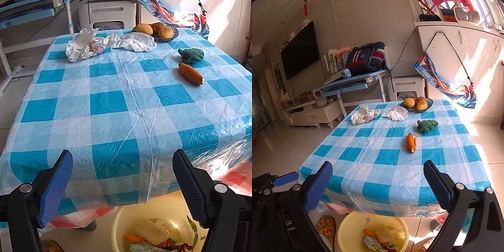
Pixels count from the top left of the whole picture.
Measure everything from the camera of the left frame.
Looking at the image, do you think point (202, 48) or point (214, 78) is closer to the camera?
point (214, 78)

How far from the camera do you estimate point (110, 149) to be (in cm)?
20.6

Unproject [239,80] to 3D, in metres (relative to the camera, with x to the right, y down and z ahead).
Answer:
(0.239, -0.089, 0.310)

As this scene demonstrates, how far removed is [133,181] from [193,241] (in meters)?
0.319

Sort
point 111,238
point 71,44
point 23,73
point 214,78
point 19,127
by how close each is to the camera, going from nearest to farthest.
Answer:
point 19,127 → point 111,238 → point 214,78 → point 71,44 → point 23,73

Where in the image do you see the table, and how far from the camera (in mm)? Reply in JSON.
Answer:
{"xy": [122, 104], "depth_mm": 268}

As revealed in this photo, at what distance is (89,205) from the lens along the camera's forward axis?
284 millimetres

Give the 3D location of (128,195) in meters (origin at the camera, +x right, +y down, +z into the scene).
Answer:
(0.004, 0.109, 0.266)

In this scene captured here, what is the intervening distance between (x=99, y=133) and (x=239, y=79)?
12.12 inches

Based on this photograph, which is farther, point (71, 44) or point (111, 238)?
point (71, 44)

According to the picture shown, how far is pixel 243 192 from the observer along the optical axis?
0.382 meters

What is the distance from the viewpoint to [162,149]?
0.209 meters

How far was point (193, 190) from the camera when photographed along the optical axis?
0.262 feet

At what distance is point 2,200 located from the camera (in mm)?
67

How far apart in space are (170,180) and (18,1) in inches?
37.85

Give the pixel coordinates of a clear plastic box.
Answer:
[150,233]

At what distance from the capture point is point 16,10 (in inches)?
27.00

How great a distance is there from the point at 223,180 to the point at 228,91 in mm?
261

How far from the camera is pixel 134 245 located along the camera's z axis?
40.5cm
